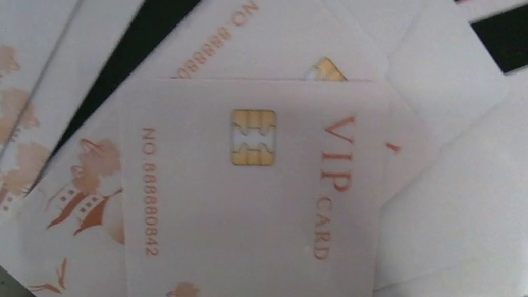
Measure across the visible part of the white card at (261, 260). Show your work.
Real size: about 5.5 cm
Opposite edges: (126, 260), (373, 260)
Size in the image = 373 - 126 = 247 px
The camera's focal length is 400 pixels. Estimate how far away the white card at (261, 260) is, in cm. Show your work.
Depth = focal length * real size / size in the image = 400 * 5.5 / 247 = 8.9 cm
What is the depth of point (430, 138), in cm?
8.5
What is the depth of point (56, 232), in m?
0.087
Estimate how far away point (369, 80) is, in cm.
8.2
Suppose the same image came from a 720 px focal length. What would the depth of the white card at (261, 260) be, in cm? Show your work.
Depth = focal length * real size / size in the image = 720 * 5.5 / 247 = 16.0 cm
